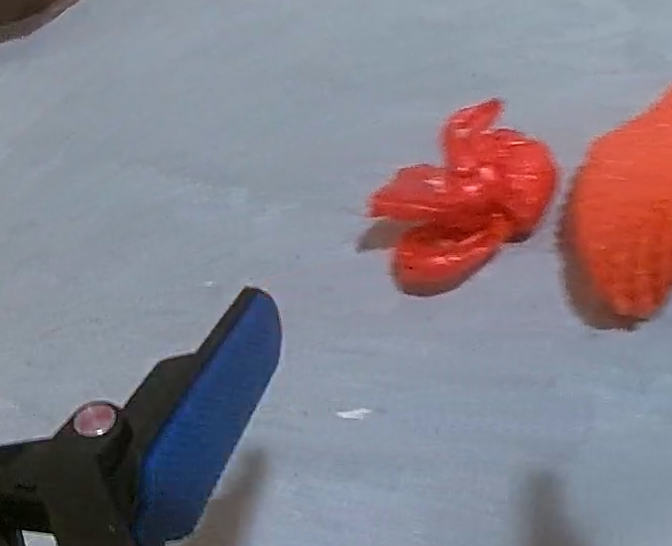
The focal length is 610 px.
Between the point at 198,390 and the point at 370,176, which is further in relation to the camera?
the point at 370,176

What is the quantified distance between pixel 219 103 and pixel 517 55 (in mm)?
200

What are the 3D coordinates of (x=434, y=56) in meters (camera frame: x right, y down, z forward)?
(0.063, -0.144, 0.384)

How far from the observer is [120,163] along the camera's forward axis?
345mm

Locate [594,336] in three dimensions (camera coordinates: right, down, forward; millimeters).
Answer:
(101, 28, 229)

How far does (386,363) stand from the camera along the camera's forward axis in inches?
9.36

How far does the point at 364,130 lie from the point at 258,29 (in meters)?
0.16

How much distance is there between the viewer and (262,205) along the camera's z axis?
307 mm

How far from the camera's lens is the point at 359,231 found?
0.29 m

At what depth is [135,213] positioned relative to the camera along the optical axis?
315mm

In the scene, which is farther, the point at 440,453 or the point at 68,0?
the point at 68,0

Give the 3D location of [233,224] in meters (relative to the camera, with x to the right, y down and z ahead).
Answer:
(-0.051, -0.022, 0.301)

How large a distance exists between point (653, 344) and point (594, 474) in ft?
0.21

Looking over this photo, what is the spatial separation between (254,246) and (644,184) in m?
0.18

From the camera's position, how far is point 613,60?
0.35 metres

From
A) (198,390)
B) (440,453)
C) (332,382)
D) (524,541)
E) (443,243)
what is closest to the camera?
(198,390)

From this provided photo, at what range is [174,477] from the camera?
84 millimetres

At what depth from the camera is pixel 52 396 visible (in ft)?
0.80

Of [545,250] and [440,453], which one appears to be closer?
[440,453]

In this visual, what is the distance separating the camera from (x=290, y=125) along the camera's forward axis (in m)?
0.35

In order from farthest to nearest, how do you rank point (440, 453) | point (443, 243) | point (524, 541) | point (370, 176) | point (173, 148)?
point (173, 148) > point (370, 176) > point (443, 243) > point (440, 453) > point (524, 541)

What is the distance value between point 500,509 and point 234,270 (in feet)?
0.51

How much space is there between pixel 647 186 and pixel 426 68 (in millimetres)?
203
